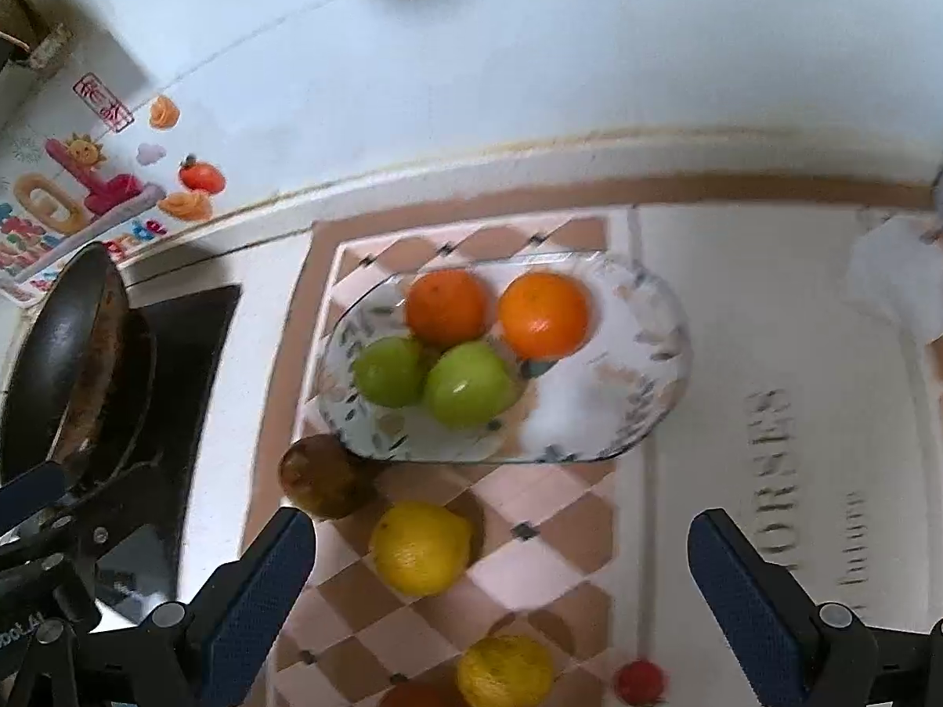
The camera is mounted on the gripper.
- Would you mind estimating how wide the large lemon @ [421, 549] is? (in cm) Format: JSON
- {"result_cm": 6.5}
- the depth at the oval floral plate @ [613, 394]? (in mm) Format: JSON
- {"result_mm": 326}
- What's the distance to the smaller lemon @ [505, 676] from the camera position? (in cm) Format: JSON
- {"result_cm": 23.3}
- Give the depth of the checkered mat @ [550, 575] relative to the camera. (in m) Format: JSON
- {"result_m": 0.300}
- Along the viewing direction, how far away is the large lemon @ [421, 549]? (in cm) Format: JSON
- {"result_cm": 27.3}
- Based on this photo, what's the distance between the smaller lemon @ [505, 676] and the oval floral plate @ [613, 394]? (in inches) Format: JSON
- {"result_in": 7.7}
